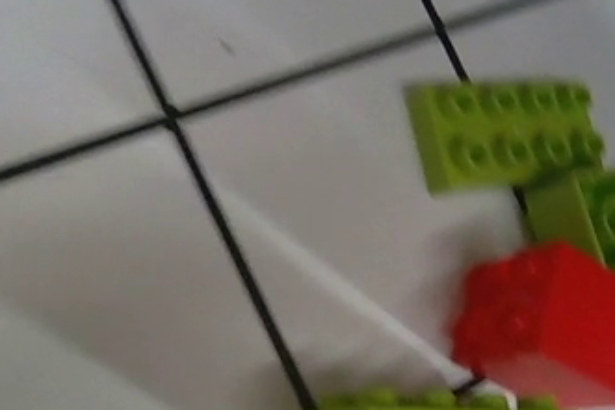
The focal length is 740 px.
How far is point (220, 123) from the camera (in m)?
0.194
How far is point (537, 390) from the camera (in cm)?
20.6
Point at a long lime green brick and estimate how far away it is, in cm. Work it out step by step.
Pixel: (510, 132)
Edge pixels: (500, 84), (511, 184)
Span in the image = √((511 − 500)² + (184 − 84)²) = 101 px
Actual span ≈ 3.0 cm
Distance = focal length × actual span / span in the image = 740 × 3.0 / 101 = 22.0 cm
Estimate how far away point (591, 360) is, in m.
0.187
